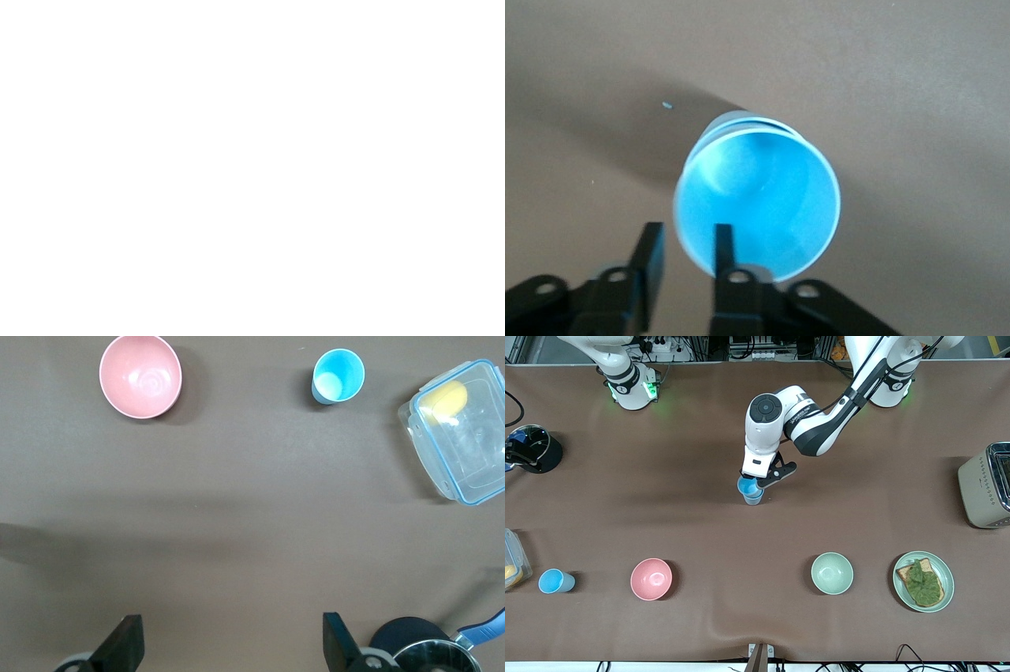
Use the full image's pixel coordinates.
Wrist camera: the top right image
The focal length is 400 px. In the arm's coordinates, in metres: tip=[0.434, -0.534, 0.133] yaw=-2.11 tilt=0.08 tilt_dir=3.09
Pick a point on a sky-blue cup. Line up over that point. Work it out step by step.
Sky-blue cup: at (761, 204)
Going straight down, the gripper lands at: (689, 226)
Error right in the picture ≈ 0.047 m
Error up in the picture ≈ -0.022 m (measured parallel to the ground, though from here the point appears above the landing spot)
Picture right, in the arm's axes = (cos(yaw), sin(yaw)) = (cos(-2.11), sin(-2.11)) = (-0.513, -0.858)
Picture up, in the arm's axes = (-sin(yaw), cos(yaw)) = (0.858, -0.513)
Move = error right * picture right + error up * picture up = 0.047 * (-0.513, -0.858) + (-0.022) * (0.858, -0.513) = (-0.043, -0.029) m
New position = tip + move = (0.434, -0.534) + (-0.043, -0.029) = (0.391, -0.563) m
Length of the move = sqrt((-0.043)^2 + (-0.029)^2) = 0.052 m
Lined up already (within 0.02 m)? 0.052 >= 0.02, so no
